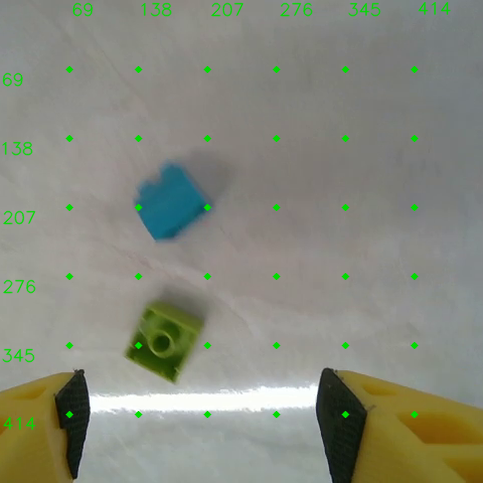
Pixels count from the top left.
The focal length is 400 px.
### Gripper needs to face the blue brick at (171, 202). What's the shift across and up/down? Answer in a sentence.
I'd say 0.014m to the left and 0.004m up.

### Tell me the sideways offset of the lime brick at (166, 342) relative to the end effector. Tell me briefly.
Roughly 0.018m to the left for the lime brick at (166, 342).

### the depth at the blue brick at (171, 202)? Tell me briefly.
About 0.197m.

